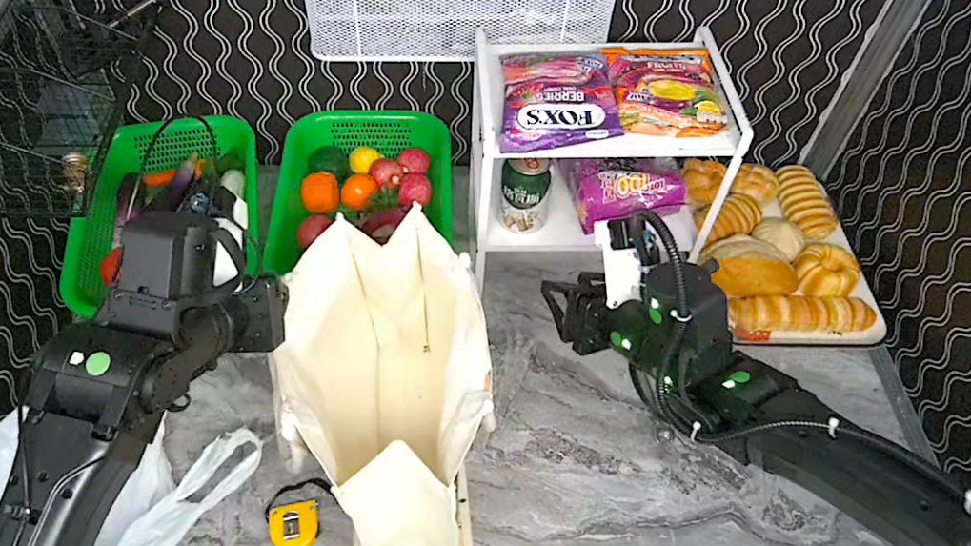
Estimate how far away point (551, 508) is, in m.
0.87
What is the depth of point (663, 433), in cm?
92.7
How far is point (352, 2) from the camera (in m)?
0.87
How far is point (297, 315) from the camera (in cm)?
80.4
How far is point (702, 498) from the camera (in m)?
0.88
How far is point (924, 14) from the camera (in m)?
0.99
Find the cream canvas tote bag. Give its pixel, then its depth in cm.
(379, 358), 98.9 cm
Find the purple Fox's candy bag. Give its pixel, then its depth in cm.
(544, 99), 79.4 cm
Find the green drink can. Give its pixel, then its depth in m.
(524, 184), 0.863 m
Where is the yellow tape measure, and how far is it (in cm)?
(294, 526), 84.0 cm
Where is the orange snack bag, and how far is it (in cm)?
(675, 93), 79.6 cm
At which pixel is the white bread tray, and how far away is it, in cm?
(782, 265), 104.3 cm
